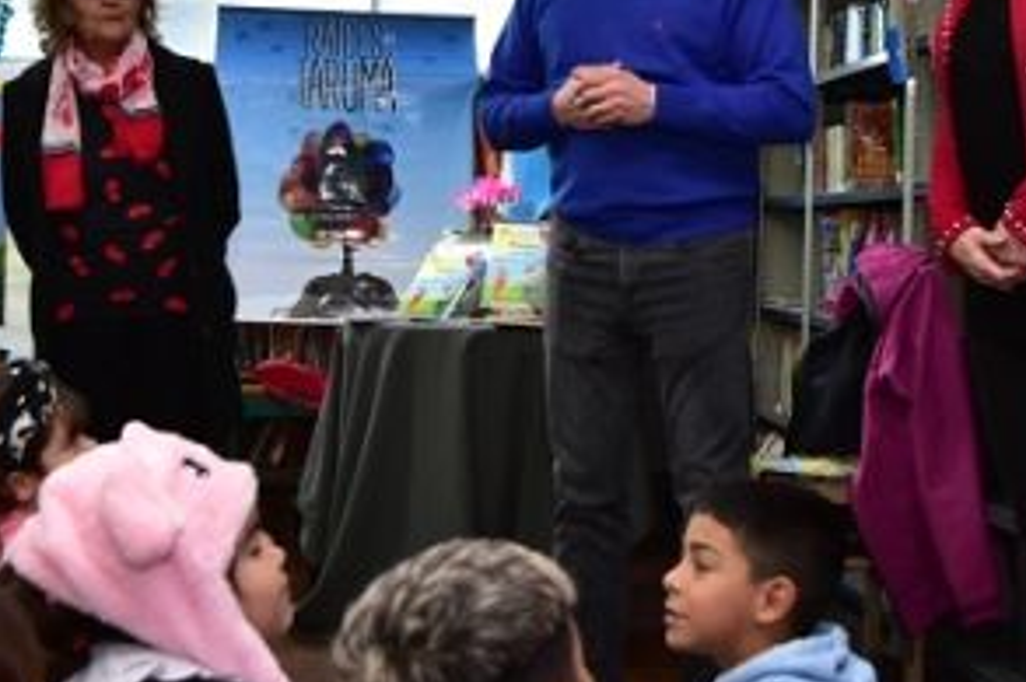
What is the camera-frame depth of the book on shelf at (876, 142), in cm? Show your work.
Edges: (874, 101), (875, 183)
True span parallel to the image plane ≈ 22.0 cm
Span in pixels = √((875 − 874)² + (183 − 101)²) = 82 px
Focal length ≈ 1970 px
Distance = focal length × true span / span in pixels = 1970 × 22.0 / 82 = 528.5 cm
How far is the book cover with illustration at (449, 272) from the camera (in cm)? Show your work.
Edges: (400, 295), (481, 295)
True span parallel to the image plane ≈ 18.2 cm
Span in pixels = 481 − 400 = 81 px
Distance = focal length × true span / span in pixels = 1970 × 18.2 / 81 = 442.6 cm
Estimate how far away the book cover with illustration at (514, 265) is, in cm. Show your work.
Edges: (517, 222), (511, 321)
True span parallel to the image plane ≈ 22.0 cm
Span in pixels = √((517 − 511)² + (321 − 222)²) = 99 px
Distance = focal length × true span / span in pixels = 1970 × 22.0 / 99 = 437.8 cm
